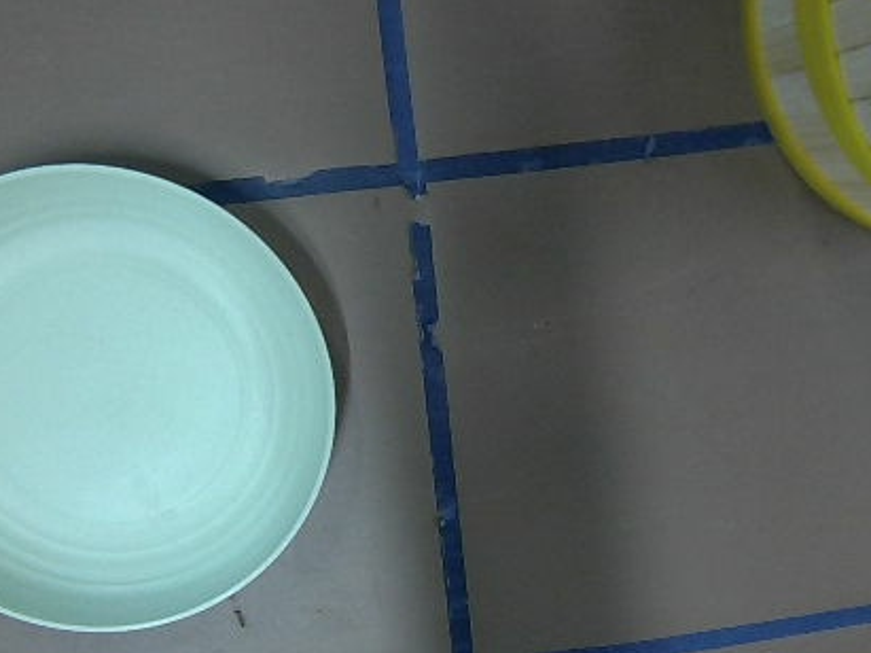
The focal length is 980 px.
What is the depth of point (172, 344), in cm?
43.5
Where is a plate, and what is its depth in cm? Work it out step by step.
Location: (90, 397)
Opposite edges: (90, 164), (90, 630)
Size in pixels = 630 - 164 = 466 px
True size: about 20.6 cm
Distance = focal length * true size / size in pixels = 980 * 20.6 / 466 = 43.3 cm
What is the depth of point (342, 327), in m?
0.444
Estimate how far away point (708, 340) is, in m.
0.460
